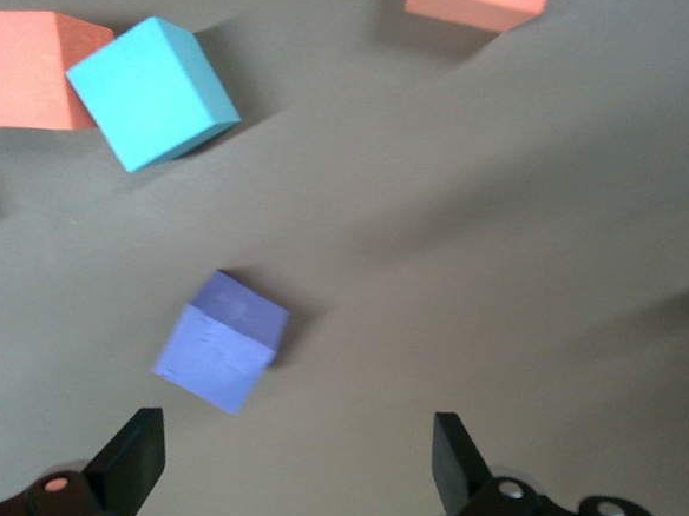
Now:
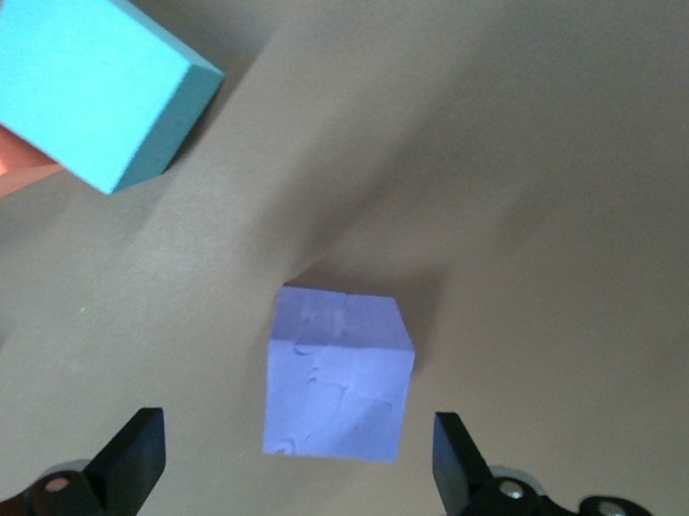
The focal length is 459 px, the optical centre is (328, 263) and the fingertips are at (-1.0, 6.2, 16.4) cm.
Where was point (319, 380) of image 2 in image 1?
[209, 342]
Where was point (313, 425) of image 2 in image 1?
[192, 369]
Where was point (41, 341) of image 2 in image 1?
[32, 229]
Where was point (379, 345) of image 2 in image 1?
[256, 338]
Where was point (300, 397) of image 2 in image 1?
[192, 347]
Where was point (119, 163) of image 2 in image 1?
[144, 158]
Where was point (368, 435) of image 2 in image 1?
[225, 390]
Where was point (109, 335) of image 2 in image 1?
[83, 247]
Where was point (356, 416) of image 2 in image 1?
[223, 375]
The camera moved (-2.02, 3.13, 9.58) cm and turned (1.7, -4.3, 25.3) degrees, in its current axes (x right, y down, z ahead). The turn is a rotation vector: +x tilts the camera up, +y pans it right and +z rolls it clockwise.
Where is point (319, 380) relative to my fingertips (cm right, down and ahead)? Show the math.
Same point in image 1: (209, 342)
Lens distortion: small
Without the rotation = (209, 342) rotated by (-1.7, 4.3, -25.3) degrees = (291, 390)
Shift in x = 291 - 319 = -28 px
Pixels from centre = 291 - 328 = -37 px
Depth = (focal length * move right - pixels from centre * move ahead) / shift = (459 * (-2.02) - (-37) * 9.58) / (-28) = (-927.18 - (-354.46)) / (-28) = -572.72 / (-28) = 20.5 cm
Right of the camera = (x - centre x) * depth / focal length = (319 - 328) * 20.5 / 459 = -0.4 cm
Down from the camera = (y - centre y) * depth / focal length = (380 - 263) * 20.5 / 459 = 5.2 cm
From the fingertips = (right, down, depth) - fingertips = (-0.4, 5.2, 20.5) - (-1.0, 6.2, 16.4) = (0.6, -1.0, 4.1) cm
Between the fingers? no
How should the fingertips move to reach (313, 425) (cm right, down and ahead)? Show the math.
Same point in image 1: (192, 369)
Lens distortion: small
Without the rotation = (192, 369) rotated by (-1.7, 4.3, -25.3) degrees = (287, 422)
Shift in x = 287 - 313 = -26 px
Pixels from centre = 287 - 328 = -41 px
Depth = (focal length * move right - pixels from centre * move ahead) / shift = (459 * (-2.02) - (-41) * 9.58) / (-26) = (-927.18 - (-392.78)) / (-26) = -534.4 / (-26) = 20.6 cm
Right of the camera = (x - centre x) * depth / focal length = (313 - 328) * 20.6 / 459 = -0.7 cm
Down from the camera = (y - centre y) * depth / focal length = (425 - 263) * 20.6 / 459 = 7.3 cm
From the fingertips = (right, down, depth) - fingertips = (-0.7, 7.3, 20.6) - (-1.0, 6.2, 16.4) = (0.3, 1.1, 4.2) cm
Between the fingers? no
